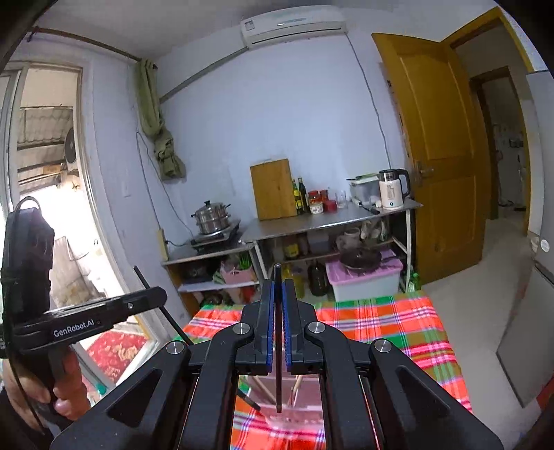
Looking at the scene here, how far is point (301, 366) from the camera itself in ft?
0.213

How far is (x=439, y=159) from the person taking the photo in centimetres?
107.9

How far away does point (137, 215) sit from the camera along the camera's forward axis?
1240 millimetres

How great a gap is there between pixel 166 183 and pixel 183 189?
0.568ft

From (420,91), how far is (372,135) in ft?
1.818

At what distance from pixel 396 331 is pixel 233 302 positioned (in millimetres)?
1495

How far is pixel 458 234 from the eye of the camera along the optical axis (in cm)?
122.4

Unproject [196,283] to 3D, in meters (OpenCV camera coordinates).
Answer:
(-0.606, 0.394, 1.531)

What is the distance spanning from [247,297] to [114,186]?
4.273 ft

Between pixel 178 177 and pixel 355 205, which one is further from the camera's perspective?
pixel 178 177

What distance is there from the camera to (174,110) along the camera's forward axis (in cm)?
151.4

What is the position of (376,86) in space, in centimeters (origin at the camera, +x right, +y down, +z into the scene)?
(81.6, -117.3, 126.9)

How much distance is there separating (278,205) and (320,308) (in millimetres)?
1132

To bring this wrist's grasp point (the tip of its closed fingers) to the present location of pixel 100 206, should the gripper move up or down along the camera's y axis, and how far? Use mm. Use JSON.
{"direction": "up", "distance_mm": 197}

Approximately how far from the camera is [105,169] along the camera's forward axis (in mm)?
989

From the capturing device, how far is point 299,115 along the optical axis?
1.455 m

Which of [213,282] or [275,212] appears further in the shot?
[275,212]

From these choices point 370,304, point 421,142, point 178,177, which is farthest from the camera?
point 178,177

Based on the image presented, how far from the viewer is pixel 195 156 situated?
1.639 metres

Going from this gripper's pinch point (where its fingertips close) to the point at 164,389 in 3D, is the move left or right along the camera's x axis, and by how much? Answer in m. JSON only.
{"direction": "left", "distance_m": 0.035}

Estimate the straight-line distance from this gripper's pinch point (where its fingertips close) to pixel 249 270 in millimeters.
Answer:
1281

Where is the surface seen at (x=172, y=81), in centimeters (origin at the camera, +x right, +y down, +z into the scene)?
(-93.0, -136.2, 139.7)

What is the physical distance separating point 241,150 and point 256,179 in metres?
0.272

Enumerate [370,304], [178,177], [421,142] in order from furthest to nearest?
1. [178,177]
2. [421,142]
3. [370,304]

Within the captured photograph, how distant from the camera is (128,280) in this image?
1.139 metres

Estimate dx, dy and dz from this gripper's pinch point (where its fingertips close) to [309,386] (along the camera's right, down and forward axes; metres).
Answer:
(0.049, 0.194, 0.127)

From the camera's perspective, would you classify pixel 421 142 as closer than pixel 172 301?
Yes
